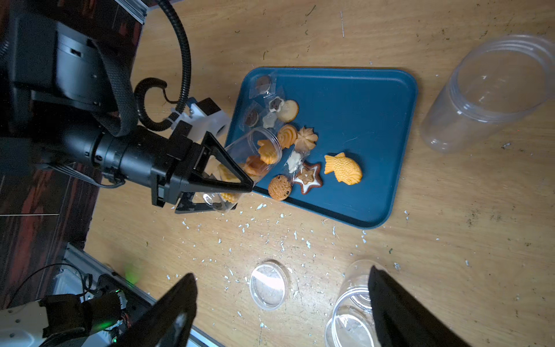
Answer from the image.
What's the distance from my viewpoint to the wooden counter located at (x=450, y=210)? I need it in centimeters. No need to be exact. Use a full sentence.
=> The camera is separated from the wooden counter located at (x=450, y=210) by 24 centimeters.
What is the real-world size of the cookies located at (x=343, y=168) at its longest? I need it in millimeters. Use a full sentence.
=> Lengthwise, the cookies located at (x=343, y=168) comes in at around 61 millimeters.
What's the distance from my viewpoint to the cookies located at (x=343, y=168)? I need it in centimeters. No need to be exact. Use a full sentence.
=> Seen from the camera, the cookies located at (x=343, y=168) lies at a depth of 28 centimeters.
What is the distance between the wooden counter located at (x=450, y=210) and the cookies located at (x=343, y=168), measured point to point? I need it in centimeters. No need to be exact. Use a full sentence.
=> The cookies located at (x=343, y=168) lies at a distance from the wooden counter located at (x=450, y=210) of about 14 centimeters.
